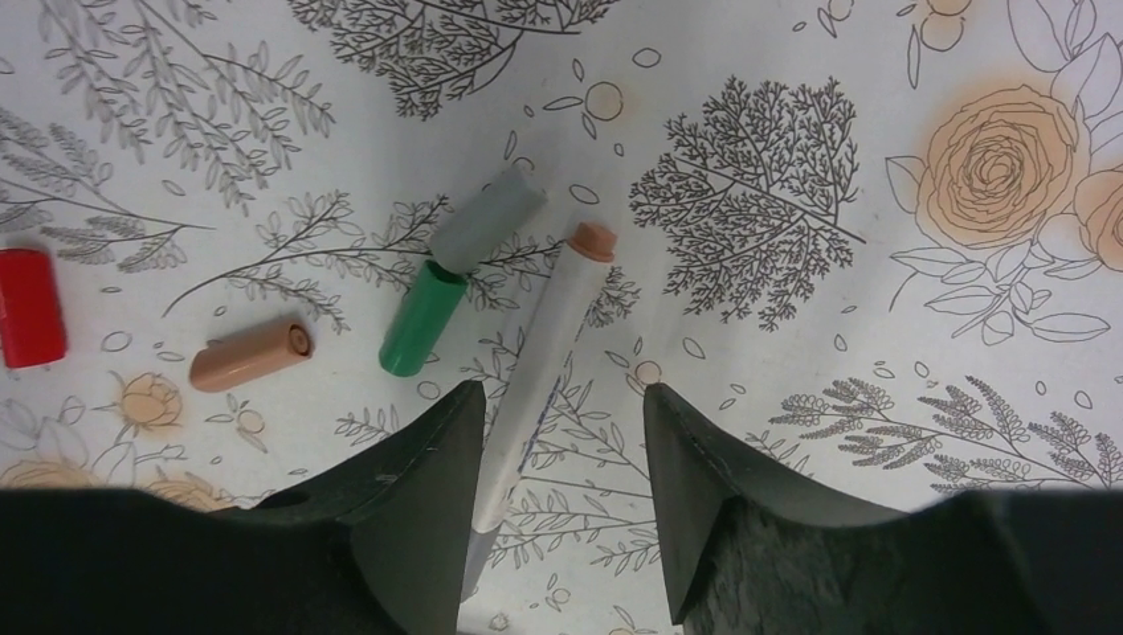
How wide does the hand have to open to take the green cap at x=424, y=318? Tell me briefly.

In reality, the green cap at x=424, y=318 is 0.5 in wide.

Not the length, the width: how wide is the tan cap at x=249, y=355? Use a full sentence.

The breadth of the tan cap at x=249, y=355 is about 0.5 in.

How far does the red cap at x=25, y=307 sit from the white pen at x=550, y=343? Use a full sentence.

As the crow flies, the white pen at x=550, y=343 to the red cap at x=25, y=307 is 5.5 in.

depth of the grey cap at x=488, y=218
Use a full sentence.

The z-distance from the camera to the grey cap at x=488, y=218 is 5.4 in.

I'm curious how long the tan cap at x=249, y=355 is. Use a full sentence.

Physically, the tan cap at x=249, y=355 is about 1.3 in in length.

